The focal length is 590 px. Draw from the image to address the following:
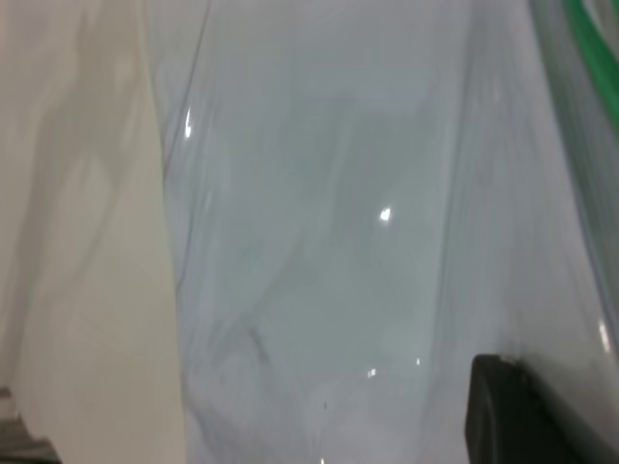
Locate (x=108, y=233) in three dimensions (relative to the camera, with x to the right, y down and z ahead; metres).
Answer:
(-0.115, -0.002, 0.347)

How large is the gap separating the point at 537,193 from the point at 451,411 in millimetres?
62

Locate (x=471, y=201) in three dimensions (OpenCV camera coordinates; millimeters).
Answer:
(45, -10, 158)

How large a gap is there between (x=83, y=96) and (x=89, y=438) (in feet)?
0.71

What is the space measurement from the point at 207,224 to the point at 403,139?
11.5cm

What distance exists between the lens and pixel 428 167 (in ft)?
0.55

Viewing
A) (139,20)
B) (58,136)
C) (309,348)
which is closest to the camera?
(309,348)

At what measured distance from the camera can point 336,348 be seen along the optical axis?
0.20 meters

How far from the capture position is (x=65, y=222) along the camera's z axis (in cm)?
40.7

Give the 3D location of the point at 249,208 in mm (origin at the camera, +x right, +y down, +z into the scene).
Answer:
(-22, -12, 236)

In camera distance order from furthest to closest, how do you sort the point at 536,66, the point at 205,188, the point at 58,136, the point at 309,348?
the point at 58,136 > the point at 205,188 > the point at 309,348 > the point at 536,66

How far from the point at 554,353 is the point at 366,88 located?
98mm

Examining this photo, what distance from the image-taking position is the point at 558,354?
0.14m

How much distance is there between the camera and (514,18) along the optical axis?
15.1 centimetres

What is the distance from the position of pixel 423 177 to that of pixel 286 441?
0.11 meters

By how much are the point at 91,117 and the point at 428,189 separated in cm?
27.6

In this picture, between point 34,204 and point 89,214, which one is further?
point 34,204

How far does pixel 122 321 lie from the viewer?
0.33 metres

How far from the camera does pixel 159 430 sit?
289 millimetres

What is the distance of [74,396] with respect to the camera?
14.91 inches

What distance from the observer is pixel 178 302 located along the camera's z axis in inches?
10.98

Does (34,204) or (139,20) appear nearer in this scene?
(139,20)

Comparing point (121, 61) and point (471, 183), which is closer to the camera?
point (471, 183)
